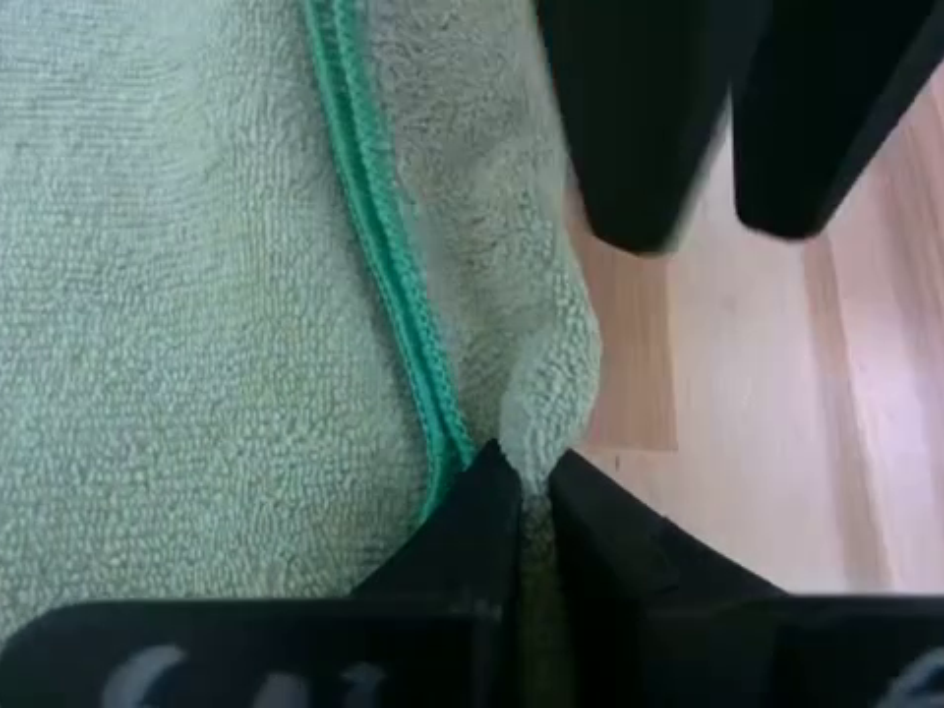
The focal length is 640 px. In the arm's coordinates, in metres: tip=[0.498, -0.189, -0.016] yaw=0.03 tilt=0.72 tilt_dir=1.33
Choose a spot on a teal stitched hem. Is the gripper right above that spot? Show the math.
Teal stitched hem: at (390, 256)
Spot straight below the gripper: (522, 472)
Gap right in the picture ≈ -0.025 m
Gap up in the picture ≈ 0.034 m
Picture right, in the arm's axes = (cos(yaw), sin(yaw)) = (cos(0.03), sin(0.03)) = (1.000, 0.030)
Picture up, in the arm's axes = (-sin(yaw), cos(yaw)) = (-0.030, 1.000)
Move = gap right × picture right + gap up × picture up = -0.025 × (1.000, 0.030) + 0.034 × (-0.030, 1.000) = (-0.026, 0.033) m
New position = tip + move = (0.498, -0.189) + (-0.026, 0.033) = (0.472, -0.156) m
Distance to move = √((-0.026)² + 0.033²) = 0.042 m
Lined up (within 0.02 m)? 0.042 ≥ 0.02, so no
